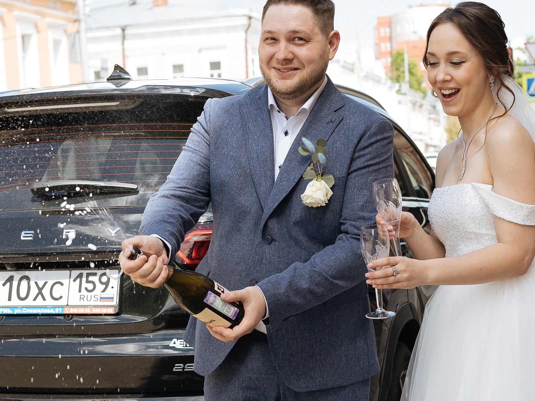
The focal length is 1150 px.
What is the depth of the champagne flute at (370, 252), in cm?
257.0
